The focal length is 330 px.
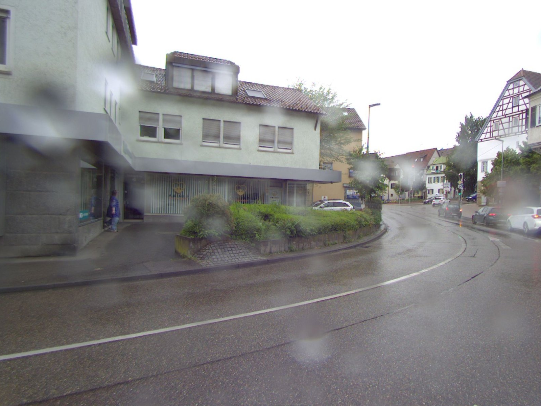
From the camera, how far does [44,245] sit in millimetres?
8804

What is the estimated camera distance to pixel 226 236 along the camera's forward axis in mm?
9768

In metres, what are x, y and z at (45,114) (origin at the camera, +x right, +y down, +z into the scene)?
(-5.35, -2.03, 8.25)

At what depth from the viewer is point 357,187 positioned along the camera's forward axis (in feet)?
63.0

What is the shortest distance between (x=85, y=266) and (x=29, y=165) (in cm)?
303

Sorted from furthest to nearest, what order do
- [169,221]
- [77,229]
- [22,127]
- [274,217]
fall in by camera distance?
1. [169,221]
2. [274,217]
3. [77,229]
4. [22,127]

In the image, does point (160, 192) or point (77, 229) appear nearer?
point (77, 229)

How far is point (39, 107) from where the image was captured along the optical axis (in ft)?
26.9

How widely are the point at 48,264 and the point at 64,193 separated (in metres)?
1.85

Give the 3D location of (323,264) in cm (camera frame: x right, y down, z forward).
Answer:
(201, 222, 1243)

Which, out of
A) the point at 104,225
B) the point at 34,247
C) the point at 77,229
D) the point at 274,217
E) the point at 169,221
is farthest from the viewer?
the point at 169,221

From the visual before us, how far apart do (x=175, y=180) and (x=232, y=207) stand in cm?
892

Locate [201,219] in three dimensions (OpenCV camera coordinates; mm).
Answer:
(-1933, 450, 9440)

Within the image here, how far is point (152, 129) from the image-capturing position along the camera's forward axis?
2187 cm

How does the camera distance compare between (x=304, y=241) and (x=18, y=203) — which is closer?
(x=18, y=203)

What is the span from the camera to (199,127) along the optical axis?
18.7 m

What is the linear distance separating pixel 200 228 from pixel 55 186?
3.77 metres

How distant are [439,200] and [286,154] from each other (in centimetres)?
4239

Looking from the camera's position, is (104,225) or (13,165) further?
(104,225)

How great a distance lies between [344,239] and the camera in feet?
44.4

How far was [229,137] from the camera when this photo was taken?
19.3 metres

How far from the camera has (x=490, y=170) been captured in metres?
42.3

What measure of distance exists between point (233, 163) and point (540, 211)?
1643 centimetres
